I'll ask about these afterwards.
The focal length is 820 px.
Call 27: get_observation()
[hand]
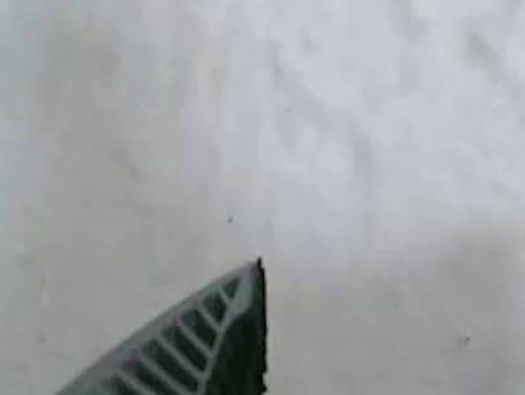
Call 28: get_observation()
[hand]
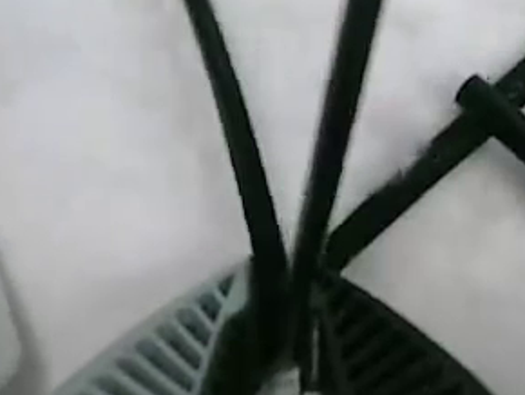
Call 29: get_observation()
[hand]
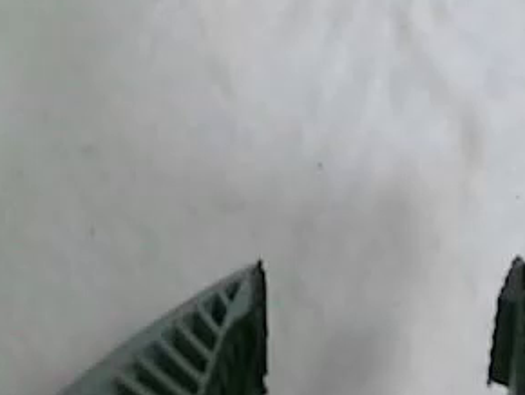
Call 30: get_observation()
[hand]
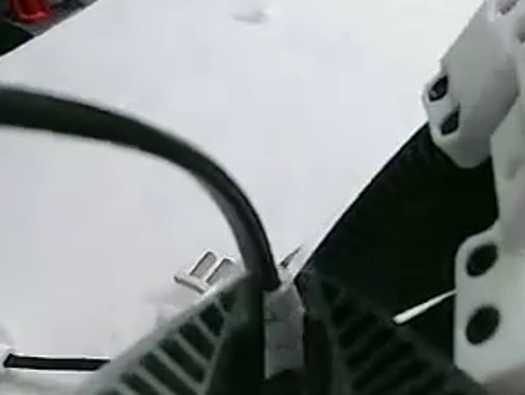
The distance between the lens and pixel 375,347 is 4 in.
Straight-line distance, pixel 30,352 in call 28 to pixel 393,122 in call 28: 3 in.
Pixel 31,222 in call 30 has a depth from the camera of 17 in.
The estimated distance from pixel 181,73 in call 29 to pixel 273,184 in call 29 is 1 in.
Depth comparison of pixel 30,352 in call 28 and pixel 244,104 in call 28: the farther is pixel 30,352 in call 28.
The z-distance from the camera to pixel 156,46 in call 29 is 7 in.
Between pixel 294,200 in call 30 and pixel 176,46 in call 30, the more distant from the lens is pixel 176,46 in call 30.
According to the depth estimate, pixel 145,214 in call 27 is 7 in from the camera.
